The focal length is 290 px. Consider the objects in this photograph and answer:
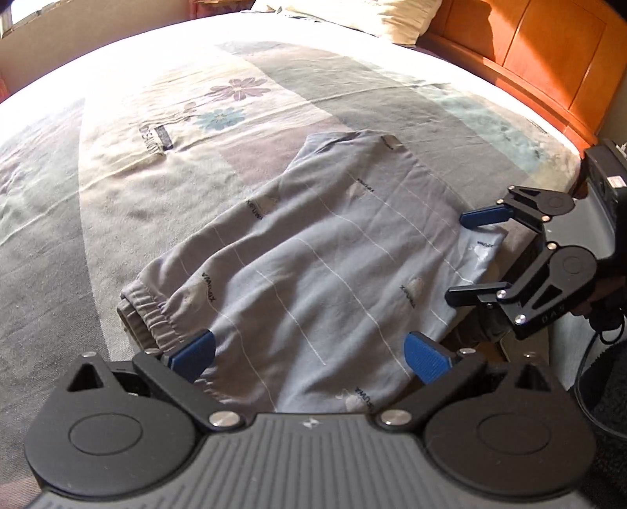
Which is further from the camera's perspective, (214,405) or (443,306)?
(443,306)

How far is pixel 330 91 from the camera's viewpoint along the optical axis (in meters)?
0.422

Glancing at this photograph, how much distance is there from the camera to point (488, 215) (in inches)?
9.92

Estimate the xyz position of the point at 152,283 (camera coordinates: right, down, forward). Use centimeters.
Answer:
(-9.9, 1.2, 16.5)

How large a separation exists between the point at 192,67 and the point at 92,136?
10.99 inches

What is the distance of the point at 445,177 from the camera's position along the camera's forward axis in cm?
30.9

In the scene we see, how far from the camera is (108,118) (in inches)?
13.56

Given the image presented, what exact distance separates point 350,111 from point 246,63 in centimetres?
28.6

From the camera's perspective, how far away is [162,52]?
56.4cm

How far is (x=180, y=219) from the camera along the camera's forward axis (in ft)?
0.786

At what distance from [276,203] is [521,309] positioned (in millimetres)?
205

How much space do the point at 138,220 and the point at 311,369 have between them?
7.93 inches

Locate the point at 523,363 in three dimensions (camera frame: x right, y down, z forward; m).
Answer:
(0.070, 0.032, 0.072)

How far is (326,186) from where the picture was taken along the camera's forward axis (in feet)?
0.841

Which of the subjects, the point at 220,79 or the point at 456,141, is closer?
the point at 456,141

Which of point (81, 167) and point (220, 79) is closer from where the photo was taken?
point (81, 167)

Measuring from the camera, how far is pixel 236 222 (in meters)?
0.218

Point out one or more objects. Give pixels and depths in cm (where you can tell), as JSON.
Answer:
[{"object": "flowered bedspread", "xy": [234, 90], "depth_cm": 40.4}, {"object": "wooden headboard", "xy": [528, 47]}, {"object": "pillow", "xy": [364, 15]}]
